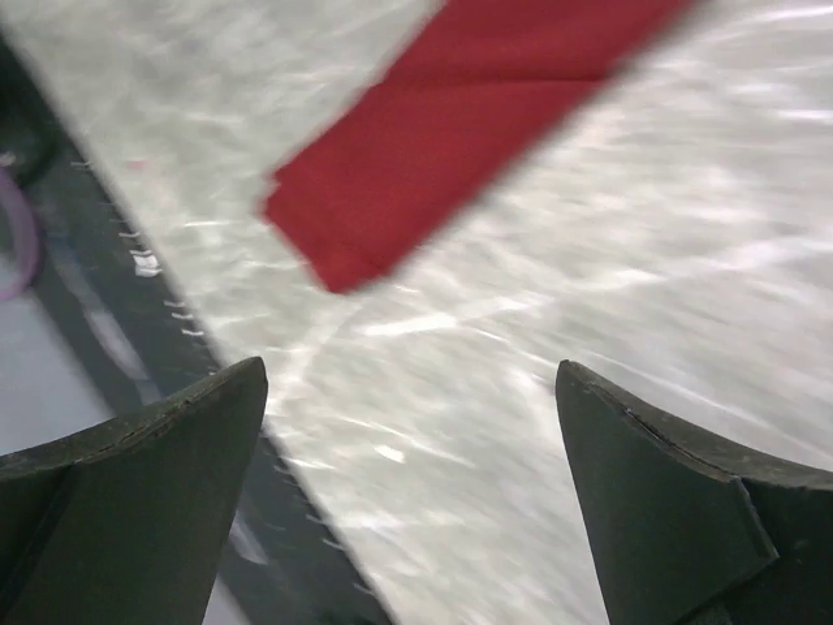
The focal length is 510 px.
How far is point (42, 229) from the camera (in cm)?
39.1
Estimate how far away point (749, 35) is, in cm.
23.6
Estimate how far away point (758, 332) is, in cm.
25.4
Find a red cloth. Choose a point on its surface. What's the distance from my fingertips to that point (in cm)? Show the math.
Where the fingertips would meet: pixel (408, 373), depth ≈ 14.9 cm
Red cloth: pixel (496, 70), depth ≈ 25.1 cm
Forward = object depth − fingertip depth = 25.1 − 14.9 = 10.2 cm
Right of the fingertips ≈ 4.0 cm
Down from the fingertips ≈ -13.6 cm
Straight-line distance = √(forward² + right² + down²) = √(10.2² + 4.0² + (-13.6)²) = 17.5 cm
